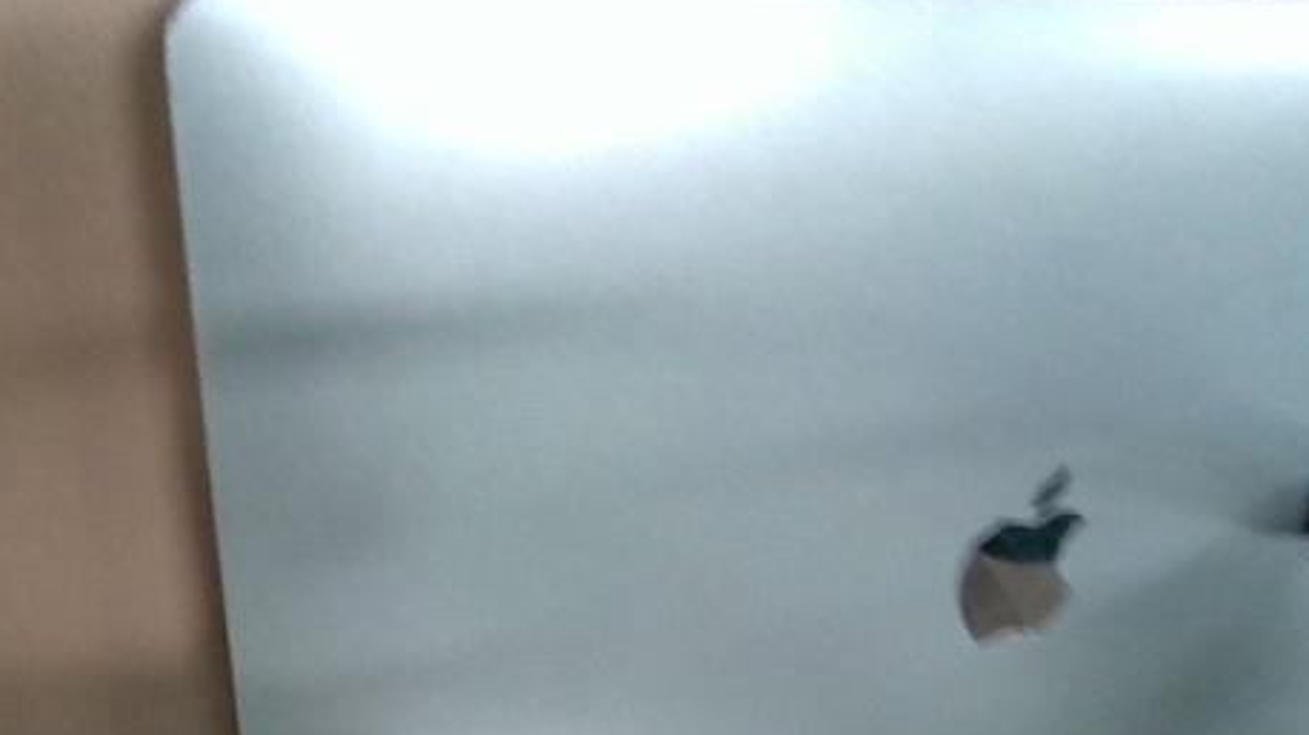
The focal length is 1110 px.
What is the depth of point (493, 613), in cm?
19.1
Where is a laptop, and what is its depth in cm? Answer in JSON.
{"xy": [784, 416], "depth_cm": 19.5}
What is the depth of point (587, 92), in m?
0.162
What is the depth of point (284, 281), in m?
0.157
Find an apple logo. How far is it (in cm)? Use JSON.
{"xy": [1013, 587], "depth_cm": 23.1}
